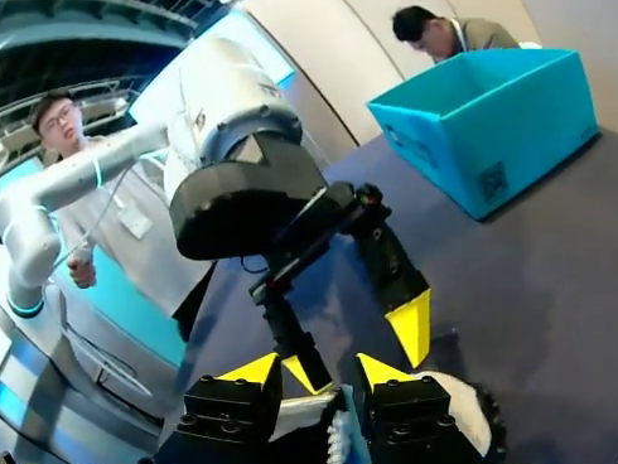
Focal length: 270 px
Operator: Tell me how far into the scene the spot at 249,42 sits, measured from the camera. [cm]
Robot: Roughly 135.0 cm.
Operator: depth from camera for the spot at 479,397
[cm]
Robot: Maybe 9.7 cm.
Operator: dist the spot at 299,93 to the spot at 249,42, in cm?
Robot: Roughly 51.1 cm in a straight line.
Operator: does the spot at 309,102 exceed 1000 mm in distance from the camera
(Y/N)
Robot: Y.
